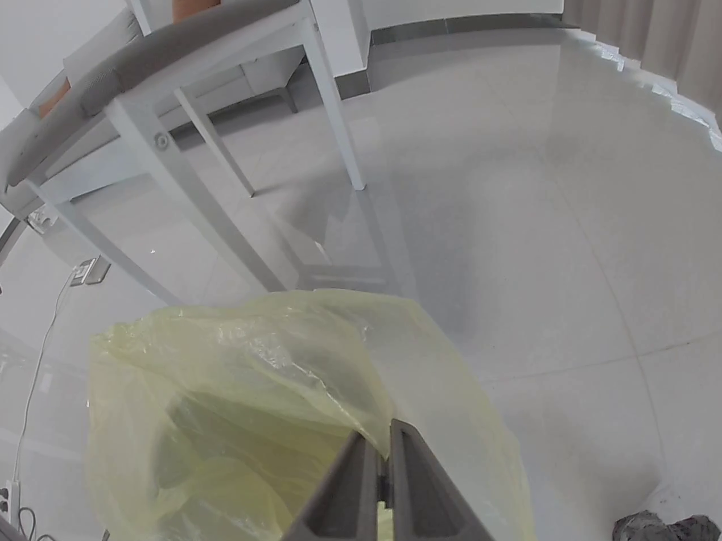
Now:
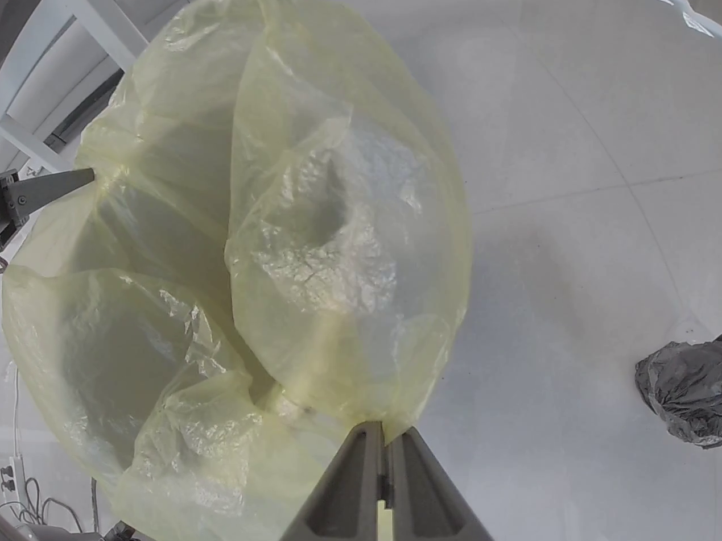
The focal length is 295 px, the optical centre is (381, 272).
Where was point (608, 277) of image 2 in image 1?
[605, 447]
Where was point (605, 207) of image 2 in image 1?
[613, 380]
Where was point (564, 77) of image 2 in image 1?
[594, 232]
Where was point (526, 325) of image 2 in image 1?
[528, 487]
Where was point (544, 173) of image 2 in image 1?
[563, 344]
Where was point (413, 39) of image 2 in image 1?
[456, 172]
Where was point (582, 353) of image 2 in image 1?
[571, 512]
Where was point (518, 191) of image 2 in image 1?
[538, 362]
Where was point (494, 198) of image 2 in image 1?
[517, 367]
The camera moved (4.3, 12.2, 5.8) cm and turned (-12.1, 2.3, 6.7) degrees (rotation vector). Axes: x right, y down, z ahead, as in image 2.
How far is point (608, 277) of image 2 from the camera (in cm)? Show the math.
Match in image 1: (605, 447)
Lens distortion: too large to triangulate
Depth by eye ≈ 28.8 cm
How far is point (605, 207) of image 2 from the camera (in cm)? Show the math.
Match in image 1: (613, 380)
Lens distortion: too large to triangulate
Depth by eye ≈ 31.5 cm
